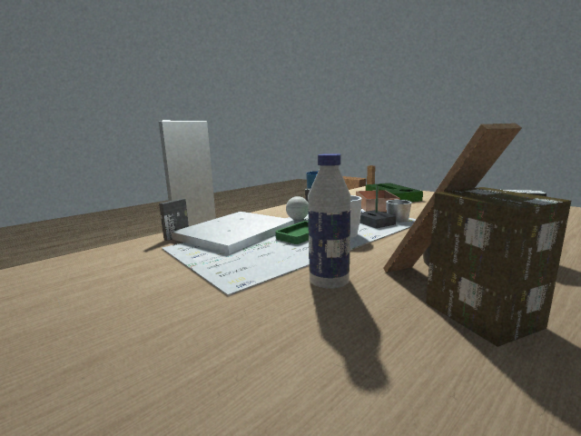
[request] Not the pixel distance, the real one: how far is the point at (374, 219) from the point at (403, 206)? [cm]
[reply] 8
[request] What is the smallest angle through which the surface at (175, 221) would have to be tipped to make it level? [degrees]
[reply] 90
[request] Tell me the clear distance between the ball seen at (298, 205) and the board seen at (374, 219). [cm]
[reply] 11
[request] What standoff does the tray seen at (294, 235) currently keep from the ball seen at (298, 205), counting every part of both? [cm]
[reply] 4
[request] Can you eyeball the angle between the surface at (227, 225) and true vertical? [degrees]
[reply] 90
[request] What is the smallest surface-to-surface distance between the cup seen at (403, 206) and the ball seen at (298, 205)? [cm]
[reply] 18
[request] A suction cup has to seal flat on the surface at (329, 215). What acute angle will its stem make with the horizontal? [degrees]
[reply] 0
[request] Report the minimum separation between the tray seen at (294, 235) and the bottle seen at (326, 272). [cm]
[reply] 13
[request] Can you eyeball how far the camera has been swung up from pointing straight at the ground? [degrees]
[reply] 75
